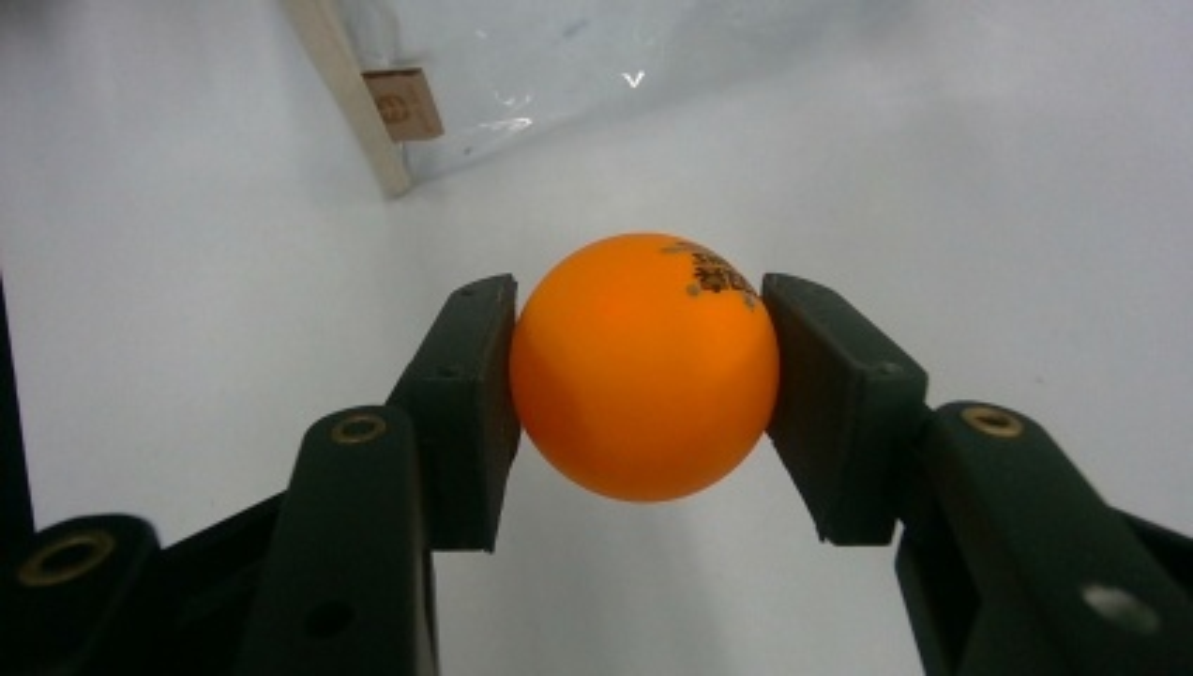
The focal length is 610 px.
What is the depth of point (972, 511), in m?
0.060
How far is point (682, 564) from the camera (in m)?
0.199
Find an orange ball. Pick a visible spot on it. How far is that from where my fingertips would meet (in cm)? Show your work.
Where the fingertips would meet: at (643, 373), depth: about 11.2 cm
Orange ball: at (642, 353), depth: about 8.4 cm
Forward = object depth - fingertip depth = 8.4 - 11.2 = -2.8 cm
Right of the fingertips: about -0.2 cm
Down from the fingertips: about -0.4 cm
Distance = sqrt(forward^2 + right^2 + down^2) = sqrt((-2.8)^2 + (-0.2)^2 + (-0.4)^2) = 2.8 cm
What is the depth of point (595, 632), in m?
0.198
